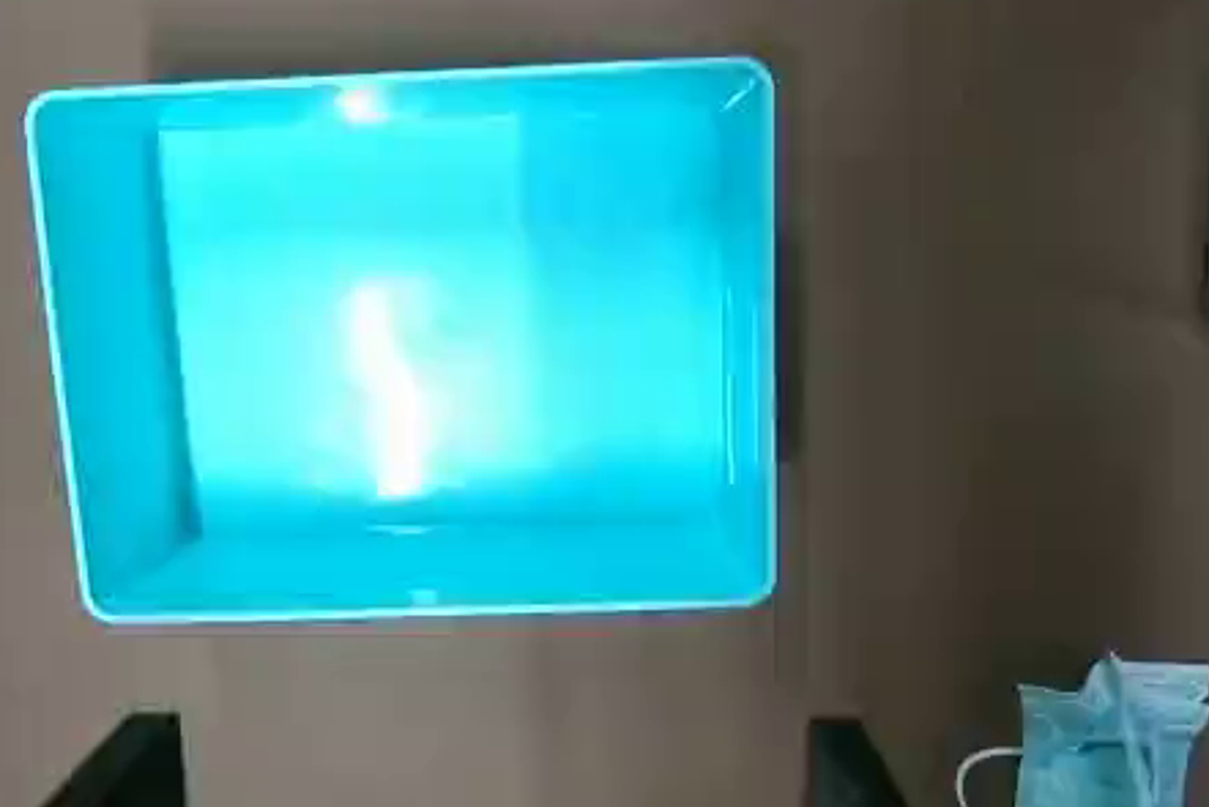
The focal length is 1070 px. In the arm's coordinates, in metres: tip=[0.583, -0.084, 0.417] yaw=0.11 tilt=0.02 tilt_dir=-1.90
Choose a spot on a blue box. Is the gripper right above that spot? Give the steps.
Blue box: pixel (408, 346)
Spot straight below the gripper: (561, 372)
Error right in the image ≈ -0.081 m
Error up in the image ≈ 0.015 m
Image right, in the arm's axes = (cos(yaw), sin(yaw)) = (cos(0.11), sin(0.11)) = (0.994, 0.110)
Image up, in the arm's axes = (-sin(yaw), cos(yaw)) = (-0.110, 0.994)
Move = error right * image right + error up * image up = -0.081 * (0.994, 0.110) + 0.015 * (-0.110, 0.994) = (-0.082, 0.006) m
New position = tip + move = (0.583, -0.084) + (-0.082, 0.006) = (0.501, -0.078) m
Distance to move = sqrt((-0.082)^2 + 0.006^2) = 0.082 m
Lined up (within 0.02 m)? 0.082 >= 0.02, so no
